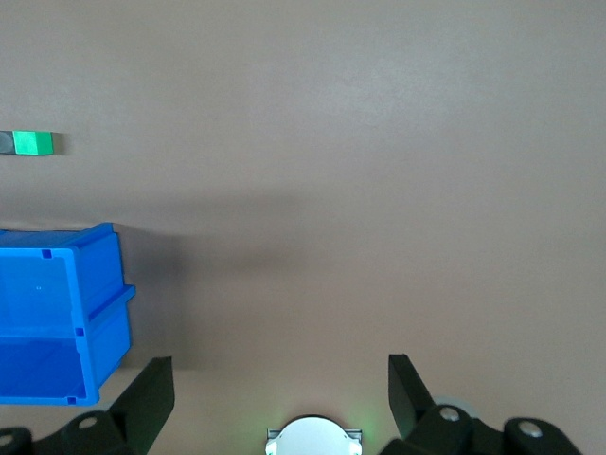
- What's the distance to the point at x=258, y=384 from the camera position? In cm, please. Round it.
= 70
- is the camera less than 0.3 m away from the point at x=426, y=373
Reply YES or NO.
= NO
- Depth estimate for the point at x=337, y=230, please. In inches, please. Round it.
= 24
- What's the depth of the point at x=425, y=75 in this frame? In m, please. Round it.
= 0.55
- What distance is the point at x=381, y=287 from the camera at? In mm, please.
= 641
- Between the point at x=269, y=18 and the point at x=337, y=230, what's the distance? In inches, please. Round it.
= 13
